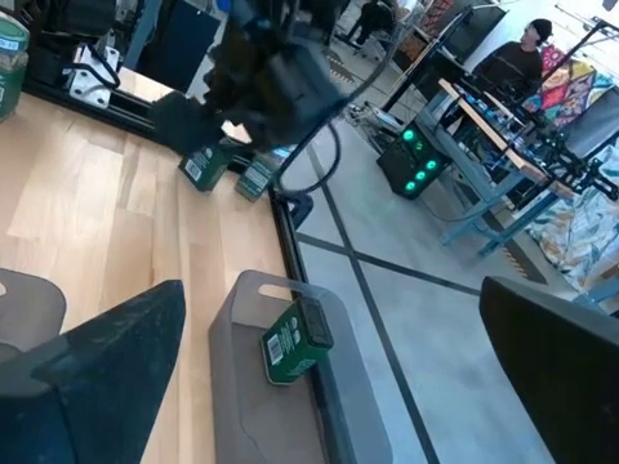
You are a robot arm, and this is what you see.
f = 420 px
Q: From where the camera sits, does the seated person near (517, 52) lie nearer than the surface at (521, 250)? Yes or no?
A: yes
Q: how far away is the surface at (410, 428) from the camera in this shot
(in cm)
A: about 175.2 cm
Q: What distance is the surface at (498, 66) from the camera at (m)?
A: about 3.579 m
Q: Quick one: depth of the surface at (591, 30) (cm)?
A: about 379.5 cm
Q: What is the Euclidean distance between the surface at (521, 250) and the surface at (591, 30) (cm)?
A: about 207.4 cm
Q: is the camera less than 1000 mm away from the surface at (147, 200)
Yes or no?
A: yes
